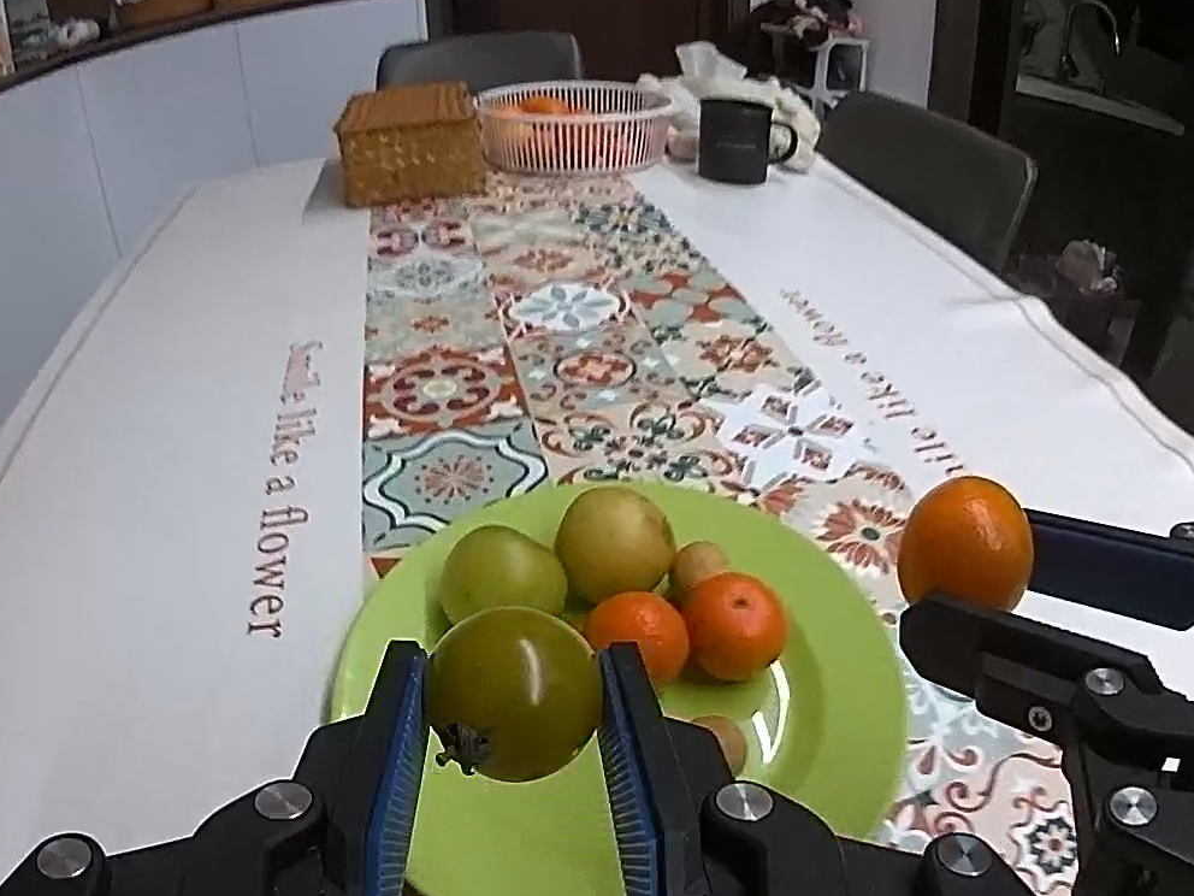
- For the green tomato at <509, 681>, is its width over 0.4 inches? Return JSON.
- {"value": true}
